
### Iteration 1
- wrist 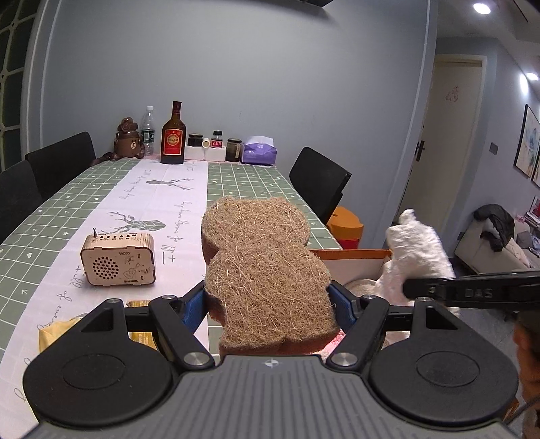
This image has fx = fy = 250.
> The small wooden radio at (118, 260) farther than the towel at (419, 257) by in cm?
11
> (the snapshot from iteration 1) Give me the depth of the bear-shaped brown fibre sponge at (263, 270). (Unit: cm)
13

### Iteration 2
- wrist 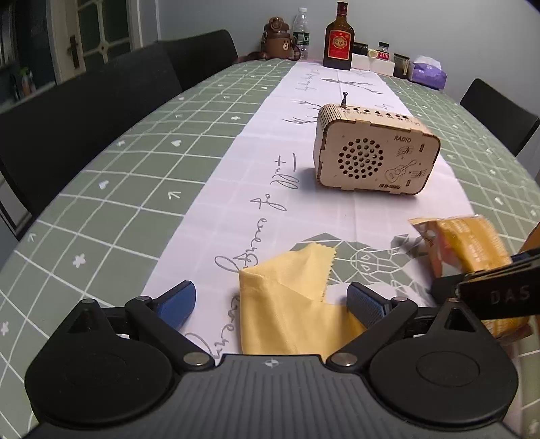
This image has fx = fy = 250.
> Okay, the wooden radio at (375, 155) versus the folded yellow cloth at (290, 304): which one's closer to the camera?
folded yellow cloth
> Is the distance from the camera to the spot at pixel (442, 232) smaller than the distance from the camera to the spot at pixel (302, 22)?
yes
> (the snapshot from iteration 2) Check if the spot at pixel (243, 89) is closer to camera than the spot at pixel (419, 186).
no
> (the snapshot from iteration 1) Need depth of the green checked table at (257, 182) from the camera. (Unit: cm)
85

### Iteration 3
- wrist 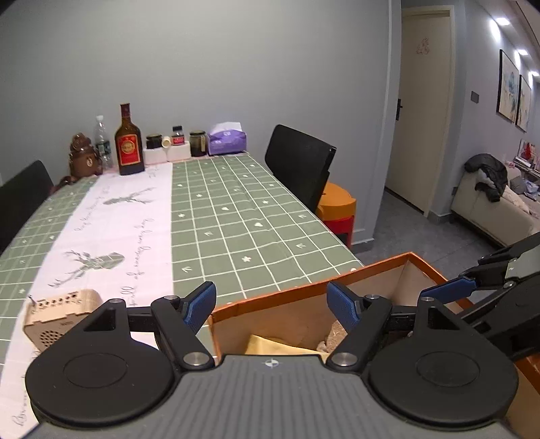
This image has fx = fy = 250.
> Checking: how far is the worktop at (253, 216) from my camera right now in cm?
52
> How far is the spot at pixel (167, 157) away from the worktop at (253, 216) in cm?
54
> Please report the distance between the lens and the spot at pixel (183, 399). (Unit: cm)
4
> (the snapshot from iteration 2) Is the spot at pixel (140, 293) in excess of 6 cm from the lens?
yes
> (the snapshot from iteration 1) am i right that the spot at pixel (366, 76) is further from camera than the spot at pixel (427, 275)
yes
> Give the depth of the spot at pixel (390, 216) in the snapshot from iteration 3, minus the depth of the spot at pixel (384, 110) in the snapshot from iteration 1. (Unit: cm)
92
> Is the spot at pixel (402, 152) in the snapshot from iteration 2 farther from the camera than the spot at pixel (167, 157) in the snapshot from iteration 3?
no
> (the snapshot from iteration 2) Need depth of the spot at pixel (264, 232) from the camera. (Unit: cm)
19
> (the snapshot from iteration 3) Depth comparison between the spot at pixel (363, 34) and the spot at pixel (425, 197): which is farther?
spot at pixel (425, 197)
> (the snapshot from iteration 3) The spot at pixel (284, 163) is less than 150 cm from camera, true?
yes
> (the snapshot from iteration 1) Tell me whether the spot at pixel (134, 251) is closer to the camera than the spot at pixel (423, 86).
yes
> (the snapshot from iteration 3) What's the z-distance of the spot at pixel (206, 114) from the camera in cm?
91
